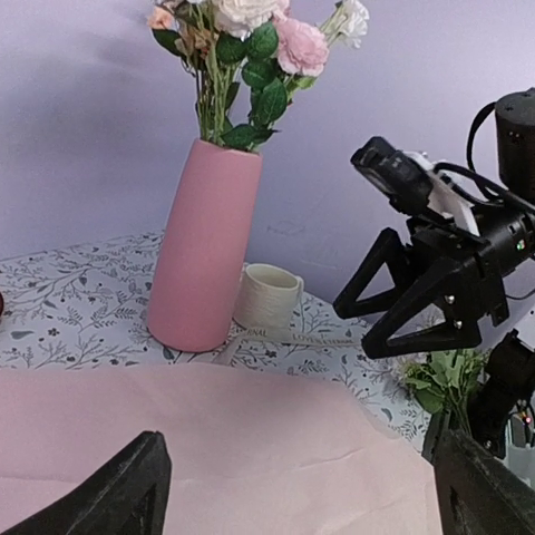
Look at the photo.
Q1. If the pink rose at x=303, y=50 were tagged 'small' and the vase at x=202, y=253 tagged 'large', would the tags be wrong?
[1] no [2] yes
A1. 1

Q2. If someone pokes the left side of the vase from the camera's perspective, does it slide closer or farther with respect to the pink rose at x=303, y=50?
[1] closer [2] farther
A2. 1

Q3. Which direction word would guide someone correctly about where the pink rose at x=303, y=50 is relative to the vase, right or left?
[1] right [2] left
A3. 1

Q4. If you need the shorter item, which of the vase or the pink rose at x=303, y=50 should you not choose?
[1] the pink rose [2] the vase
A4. 2

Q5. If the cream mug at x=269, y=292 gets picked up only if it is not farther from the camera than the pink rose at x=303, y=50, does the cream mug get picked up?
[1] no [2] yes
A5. 1

